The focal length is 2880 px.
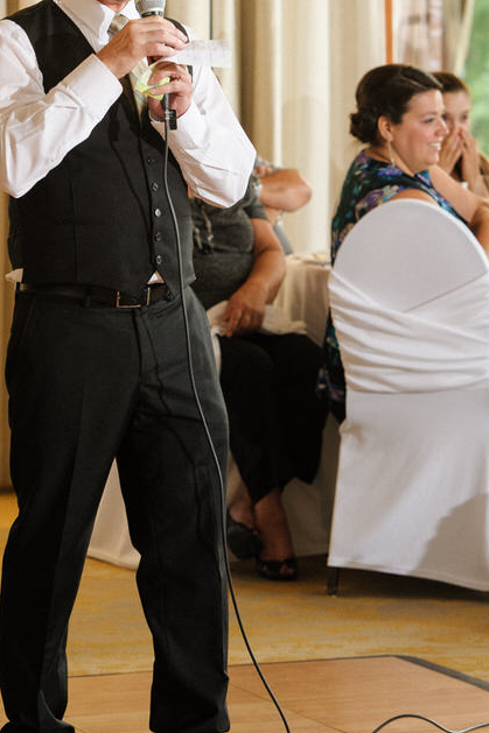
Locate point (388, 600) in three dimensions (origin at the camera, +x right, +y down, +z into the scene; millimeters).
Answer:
(347, 567, 6969)

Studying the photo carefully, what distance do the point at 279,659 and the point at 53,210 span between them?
2.08m

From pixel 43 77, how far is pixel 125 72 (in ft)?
0.90

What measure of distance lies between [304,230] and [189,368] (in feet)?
19.8

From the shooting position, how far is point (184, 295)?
4.37 m

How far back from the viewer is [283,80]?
407 inches

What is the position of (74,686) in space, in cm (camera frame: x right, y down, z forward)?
(-33, 63, 565)

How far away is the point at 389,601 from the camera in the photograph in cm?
695

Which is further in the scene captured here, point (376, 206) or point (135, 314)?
point (376, 206)

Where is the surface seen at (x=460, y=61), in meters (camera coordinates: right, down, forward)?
(0.86, -1.22, 11.48)

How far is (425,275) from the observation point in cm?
679

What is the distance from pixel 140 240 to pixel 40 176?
0.27m

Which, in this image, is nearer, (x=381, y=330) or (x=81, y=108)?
(x=81, y=108)

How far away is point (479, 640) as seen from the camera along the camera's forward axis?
628cm

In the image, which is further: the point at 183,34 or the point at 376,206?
the point at 376,206

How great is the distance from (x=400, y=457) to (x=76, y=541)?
8.87ft

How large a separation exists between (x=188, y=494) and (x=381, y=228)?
8.19 feet

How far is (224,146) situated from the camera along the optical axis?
428 cm

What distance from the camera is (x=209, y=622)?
4.38 metres

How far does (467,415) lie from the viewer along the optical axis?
685 centimetres

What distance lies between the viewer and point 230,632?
21.2 ft
